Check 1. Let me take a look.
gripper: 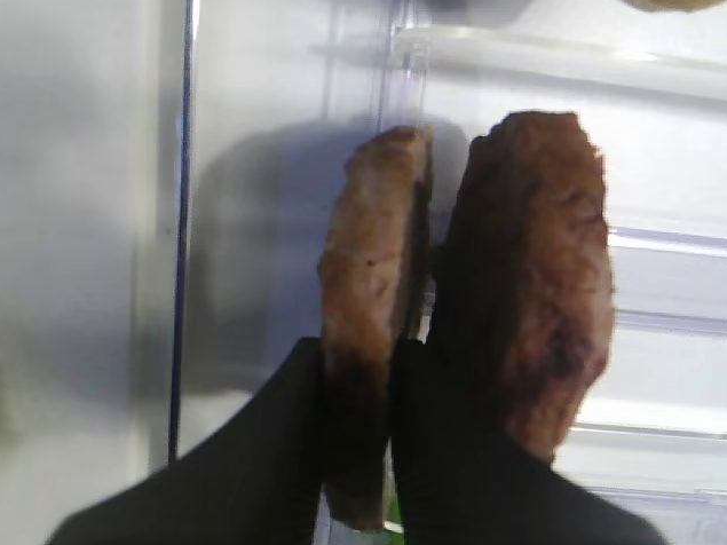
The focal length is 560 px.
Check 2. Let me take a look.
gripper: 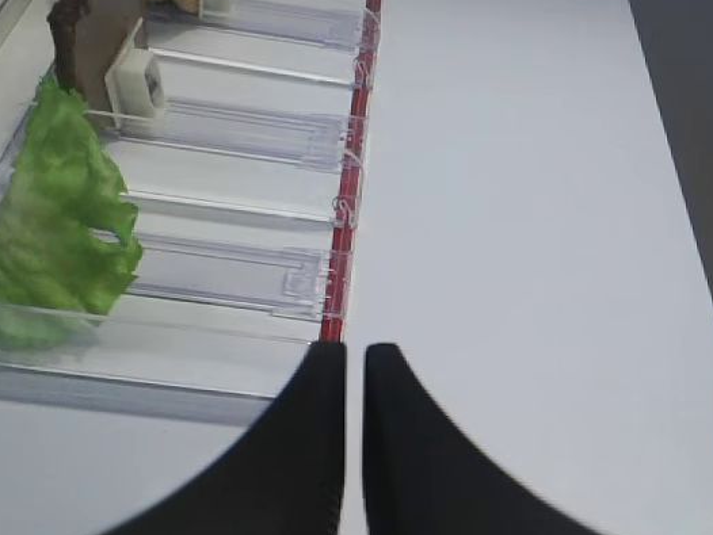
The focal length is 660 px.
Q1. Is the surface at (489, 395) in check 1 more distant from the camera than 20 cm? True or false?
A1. False

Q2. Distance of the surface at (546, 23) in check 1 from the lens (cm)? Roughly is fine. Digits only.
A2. 16

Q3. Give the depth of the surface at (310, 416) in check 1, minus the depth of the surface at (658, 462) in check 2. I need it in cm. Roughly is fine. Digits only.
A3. -21

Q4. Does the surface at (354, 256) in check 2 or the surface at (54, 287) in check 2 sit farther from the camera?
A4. surface at (354, 256) in check 2

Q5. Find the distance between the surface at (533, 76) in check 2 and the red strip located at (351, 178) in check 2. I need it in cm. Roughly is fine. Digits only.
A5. 17

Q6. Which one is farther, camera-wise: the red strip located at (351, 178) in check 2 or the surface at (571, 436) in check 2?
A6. red strip located at (351, 178) in check 2

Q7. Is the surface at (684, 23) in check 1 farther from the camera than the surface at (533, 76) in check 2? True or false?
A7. False

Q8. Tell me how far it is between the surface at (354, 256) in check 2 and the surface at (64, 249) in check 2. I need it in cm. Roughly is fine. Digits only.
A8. 14

